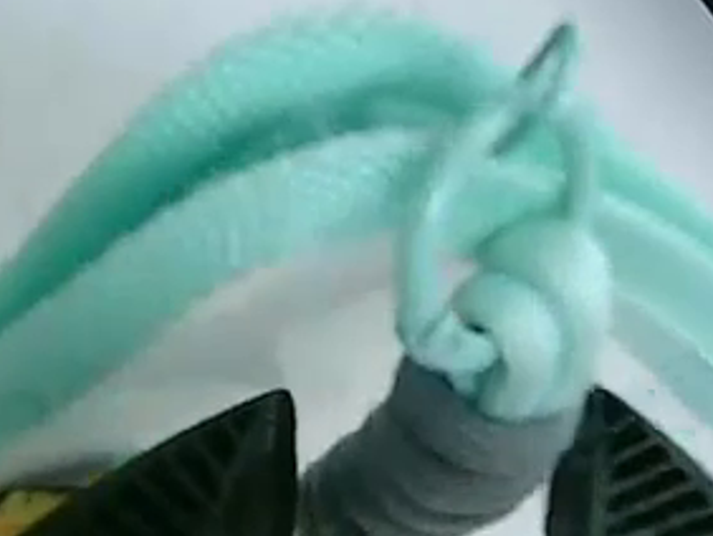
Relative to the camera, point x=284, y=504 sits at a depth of 135 millimetres.
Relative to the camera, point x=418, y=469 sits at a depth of 124 millimetres.
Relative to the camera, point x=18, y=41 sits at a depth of 338 millimetres.
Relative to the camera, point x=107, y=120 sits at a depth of 339 millimetres.
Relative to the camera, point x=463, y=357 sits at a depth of 114 millimetres.
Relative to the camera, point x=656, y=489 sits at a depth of 115 millimetres.
